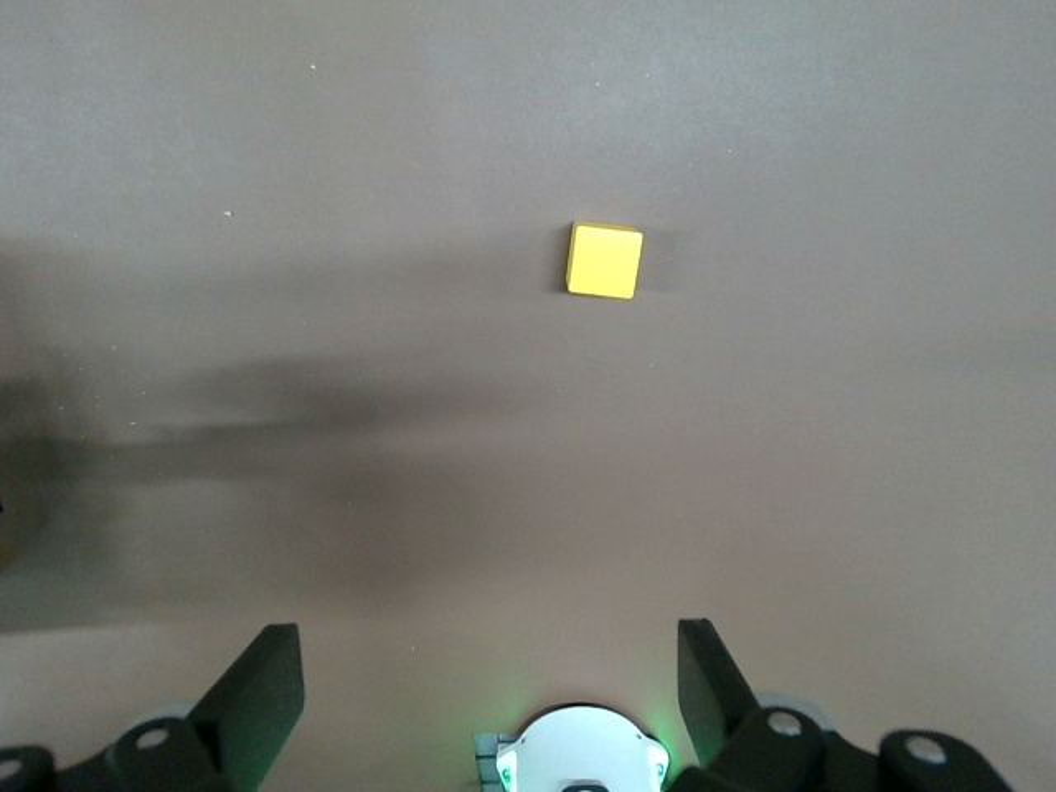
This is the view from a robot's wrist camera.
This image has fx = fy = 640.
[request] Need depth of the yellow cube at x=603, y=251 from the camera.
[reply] That's 471 millimetres.
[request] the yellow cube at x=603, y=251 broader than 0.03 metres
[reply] yes
